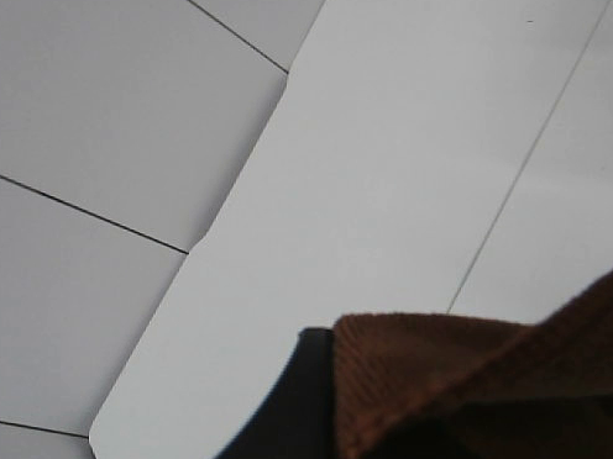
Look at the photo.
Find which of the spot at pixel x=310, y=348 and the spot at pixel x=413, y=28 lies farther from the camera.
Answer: spot at pixel x=413, y=28
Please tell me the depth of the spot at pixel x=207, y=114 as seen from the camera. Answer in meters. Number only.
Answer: 0.990
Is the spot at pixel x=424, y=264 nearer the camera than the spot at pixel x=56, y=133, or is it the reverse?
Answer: spot at pixel x=424, y=264
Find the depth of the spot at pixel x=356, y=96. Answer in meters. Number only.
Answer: 0.927
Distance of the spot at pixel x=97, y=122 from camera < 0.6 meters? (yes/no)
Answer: No.
